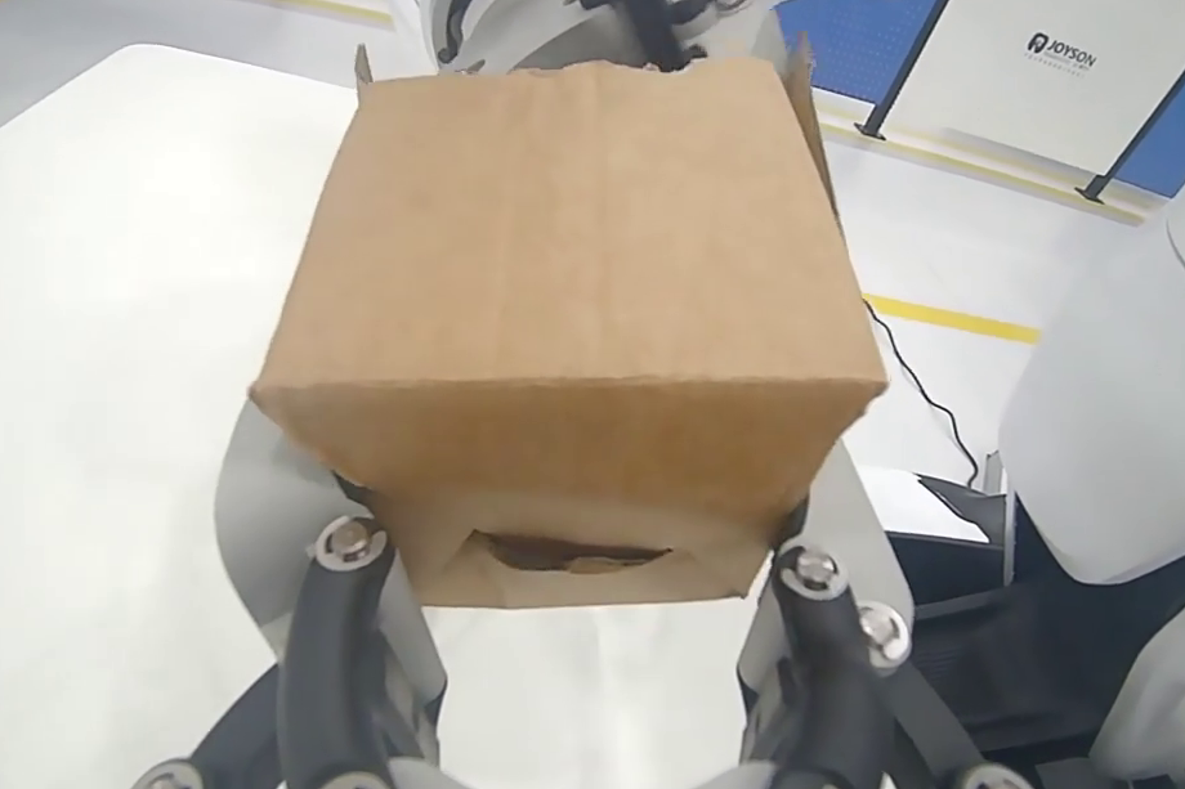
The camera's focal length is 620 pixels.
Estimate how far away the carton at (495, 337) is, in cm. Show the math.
True size ~ 7.7 cm
Edge pixels: (271, 346), (867, 323)
Apparent size = sqrt((867 - 271)**2 + (346 - 323)**2) = 596 px
Distance from the camera = focal length * true size / apparent size = 620 * 7.7 / 596 = 8.0 cm
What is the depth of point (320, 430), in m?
0.082
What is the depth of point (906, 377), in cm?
165.5
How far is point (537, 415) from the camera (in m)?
0.079
